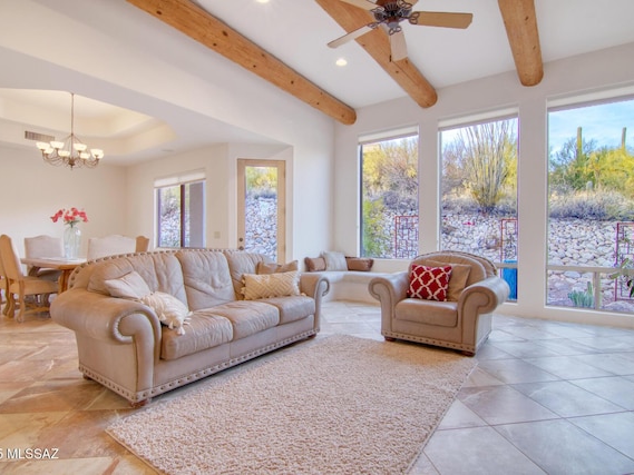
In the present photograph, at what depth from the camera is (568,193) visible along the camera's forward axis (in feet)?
14.6

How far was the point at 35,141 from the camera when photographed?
574 cm

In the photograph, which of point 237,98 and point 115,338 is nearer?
point 115,338

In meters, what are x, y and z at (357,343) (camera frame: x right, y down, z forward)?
(0.41, 1.09, 3.51)

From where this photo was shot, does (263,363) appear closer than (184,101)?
Yes

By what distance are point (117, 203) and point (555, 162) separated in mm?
8073

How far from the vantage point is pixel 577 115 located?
4.41 meters

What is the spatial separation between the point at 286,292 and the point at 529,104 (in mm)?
4090

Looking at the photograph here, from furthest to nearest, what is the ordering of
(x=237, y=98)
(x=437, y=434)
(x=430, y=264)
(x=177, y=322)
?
1. (x=237, y=98)
2. (x=430, y=264)
3. (x=177, y=322)
4. (x=437, y=434)

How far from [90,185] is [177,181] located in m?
2.15

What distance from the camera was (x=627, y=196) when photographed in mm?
4139

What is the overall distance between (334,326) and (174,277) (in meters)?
2.02

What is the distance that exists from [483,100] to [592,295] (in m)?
2.99

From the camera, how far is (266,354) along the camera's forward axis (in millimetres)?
3207

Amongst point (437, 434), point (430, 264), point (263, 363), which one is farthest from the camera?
point (430, 264)

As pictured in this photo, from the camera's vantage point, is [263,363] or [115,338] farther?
[263,363]

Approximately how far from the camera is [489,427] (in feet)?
6.53

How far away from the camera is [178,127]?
4.66 meters

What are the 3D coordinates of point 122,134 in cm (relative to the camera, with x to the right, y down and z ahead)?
(-358, -190, 625)

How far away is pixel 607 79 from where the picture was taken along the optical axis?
410cm

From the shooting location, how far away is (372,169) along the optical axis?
6.03 meters

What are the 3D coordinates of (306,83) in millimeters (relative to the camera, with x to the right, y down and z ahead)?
(-144, -2188, 4841)

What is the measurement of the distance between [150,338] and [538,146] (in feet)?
16.4
